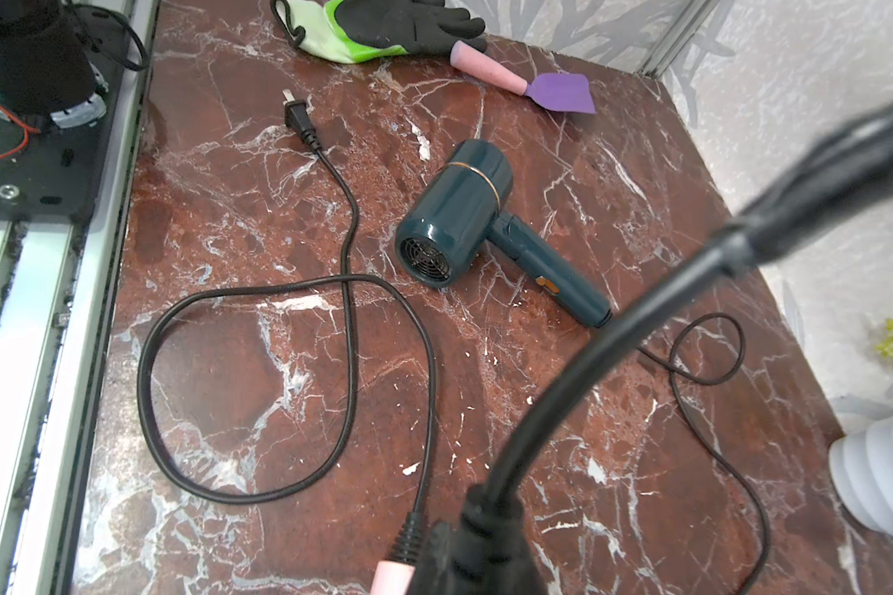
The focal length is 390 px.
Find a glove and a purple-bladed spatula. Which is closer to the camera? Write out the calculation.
Glove: pixel (364, 26), depth ≈ 41.8 cm
Purple-bladed spatula: pixel (559, 91), depth ≈ 51.0 cm
Comparison: 41.8 < 51.0
Closer to the camera: glove
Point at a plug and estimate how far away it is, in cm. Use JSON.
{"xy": [295, 107], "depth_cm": 33.6}
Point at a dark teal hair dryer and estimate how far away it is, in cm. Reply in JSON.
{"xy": [456, 217], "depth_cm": 30.4}
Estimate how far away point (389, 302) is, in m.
0.32
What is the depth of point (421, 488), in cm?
26.8
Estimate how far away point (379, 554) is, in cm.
24.6
